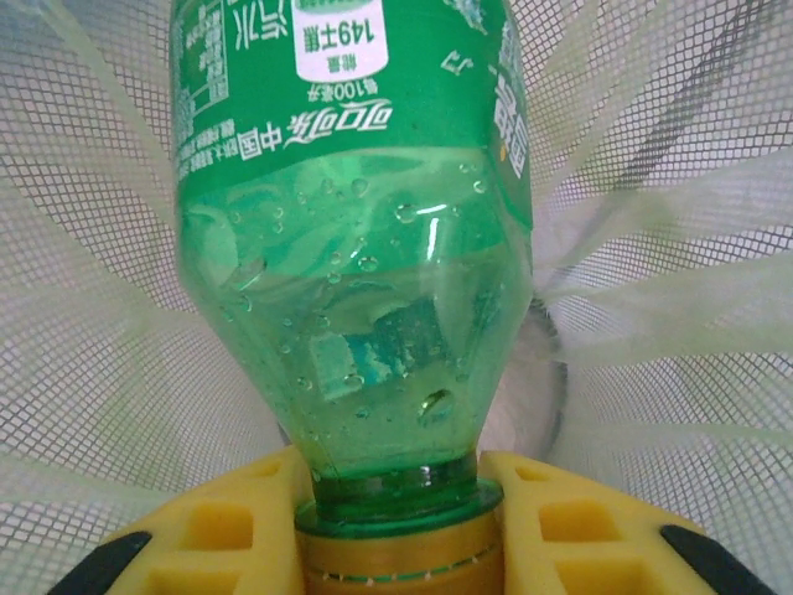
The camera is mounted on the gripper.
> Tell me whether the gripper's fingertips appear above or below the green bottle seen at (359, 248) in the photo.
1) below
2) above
1
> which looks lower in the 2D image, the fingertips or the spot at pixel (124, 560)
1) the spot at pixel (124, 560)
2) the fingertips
1
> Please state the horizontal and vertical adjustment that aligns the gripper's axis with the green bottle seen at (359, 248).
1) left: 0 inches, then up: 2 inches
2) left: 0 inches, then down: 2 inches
1
